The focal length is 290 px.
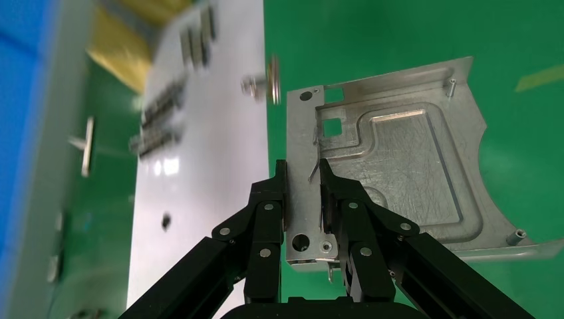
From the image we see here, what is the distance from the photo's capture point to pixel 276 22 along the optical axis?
0.511 m

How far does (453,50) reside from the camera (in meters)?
0.361

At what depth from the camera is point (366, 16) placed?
42.9 centimetres

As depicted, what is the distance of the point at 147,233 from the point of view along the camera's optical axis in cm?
57.5

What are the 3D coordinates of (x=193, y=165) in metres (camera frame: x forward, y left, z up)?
(0.558, 0.171, -0.004)

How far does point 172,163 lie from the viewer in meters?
0.588

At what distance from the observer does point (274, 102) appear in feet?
1.563

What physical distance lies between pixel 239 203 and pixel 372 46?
1.047 ft

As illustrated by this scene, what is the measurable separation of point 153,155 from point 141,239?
0.573ft

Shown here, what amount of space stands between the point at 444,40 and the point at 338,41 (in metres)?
0.145

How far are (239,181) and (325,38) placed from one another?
27.0cm

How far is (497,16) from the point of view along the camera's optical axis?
346 millimetres

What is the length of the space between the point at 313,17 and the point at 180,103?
12.76 inches

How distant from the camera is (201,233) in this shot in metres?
0.511

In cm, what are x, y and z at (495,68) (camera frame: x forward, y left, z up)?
(33.6, -24.9, 11.1)

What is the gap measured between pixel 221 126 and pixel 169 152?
138 mm

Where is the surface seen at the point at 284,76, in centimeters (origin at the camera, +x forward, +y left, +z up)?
(48.0, -0.3, 14.3)

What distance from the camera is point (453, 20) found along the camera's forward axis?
1.209ft
